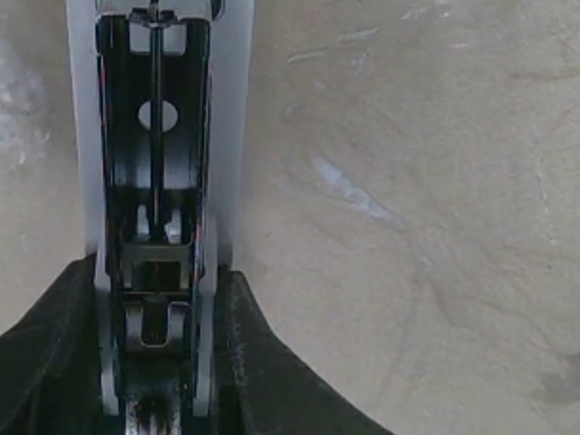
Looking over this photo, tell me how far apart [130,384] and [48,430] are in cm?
5.6

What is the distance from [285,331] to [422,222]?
0.149ft

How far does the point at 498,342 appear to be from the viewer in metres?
0.199

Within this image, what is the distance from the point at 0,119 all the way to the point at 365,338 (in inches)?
4.12

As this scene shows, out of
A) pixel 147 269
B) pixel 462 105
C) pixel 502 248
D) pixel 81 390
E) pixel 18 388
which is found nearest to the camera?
pixel 18 388

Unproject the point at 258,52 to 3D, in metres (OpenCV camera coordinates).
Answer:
(-0.006, -0.031, 0.140)

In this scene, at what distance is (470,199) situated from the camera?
0.551 ft

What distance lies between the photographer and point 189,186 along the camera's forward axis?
125 millimetres

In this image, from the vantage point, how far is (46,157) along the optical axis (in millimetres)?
151

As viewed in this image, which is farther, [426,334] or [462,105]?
[426,334]

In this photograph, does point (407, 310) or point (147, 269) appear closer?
point (147, 269)

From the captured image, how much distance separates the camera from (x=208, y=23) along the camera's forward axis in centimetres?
11.2

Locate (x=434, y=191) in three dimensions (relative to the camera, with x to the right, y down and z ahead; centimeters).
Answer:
(3.1, -0.6, 16.6)

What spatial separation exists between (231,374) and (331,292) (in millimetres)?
95

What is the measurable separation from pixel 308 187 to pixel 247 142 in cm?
1.8

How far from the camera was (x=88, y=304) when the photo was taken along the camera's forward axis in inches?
4.46

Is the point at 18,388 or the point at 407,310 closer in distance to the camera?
the point at 18,388

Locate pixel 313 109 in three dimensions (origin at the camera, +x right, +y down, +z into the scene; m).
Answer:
(0.005, -0.022, 0.150)

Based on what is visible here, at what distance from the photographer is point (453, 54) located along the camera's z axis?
0.145 metres

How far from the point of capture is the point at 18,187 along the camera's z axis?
15.5 cm

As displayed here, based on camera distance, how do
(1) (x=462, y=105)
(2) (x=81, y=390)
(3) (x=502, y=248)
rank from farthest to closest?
(3) (x=502, y=248) → (1) (x=462, y=105) → (2) (x=81, y=390)

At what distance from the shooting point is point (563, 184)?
0.550 ft

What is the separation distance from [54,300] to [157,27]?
4.5 cm
